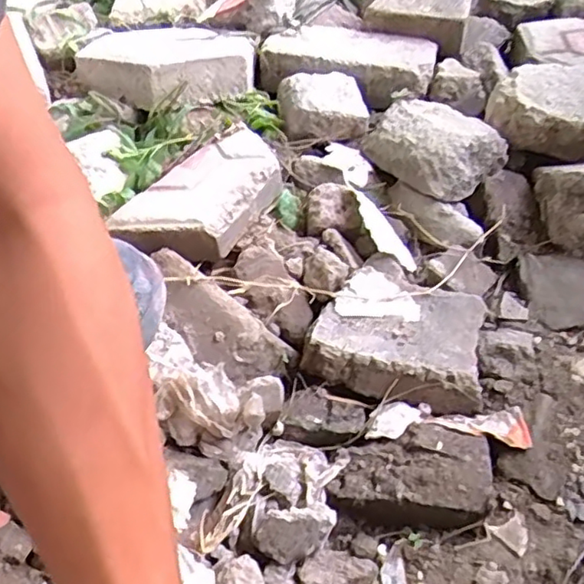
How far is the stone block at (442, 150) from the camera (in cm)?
67.5
